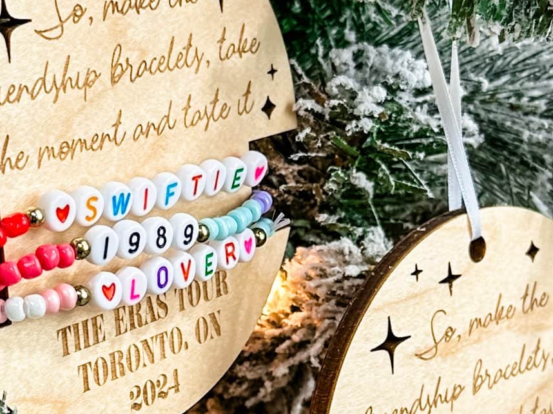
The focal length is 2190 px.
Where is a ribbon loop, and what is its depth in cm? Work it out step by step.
Location: (451, 129)
Edge pixels: (422, 9), (477, 257)
Size in pixels = √((477 - 422)² + (257 - 9)²) = 254 px
True size ≈ 5.1 cm
Distance from the camera = focal length · true size / size in pixels = 2190 · 5.1 / 254 = 44.0 cm
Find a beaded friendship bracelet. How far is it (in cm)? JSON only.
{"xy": [127, 281], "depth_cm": 40.6}
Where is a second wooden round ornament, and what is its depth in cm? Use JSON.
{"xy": [89, 132], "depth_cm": 40.4}
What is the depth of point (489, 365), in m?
0.454
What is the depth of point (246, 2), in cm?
43.0
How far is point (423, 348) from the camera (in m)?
0.437
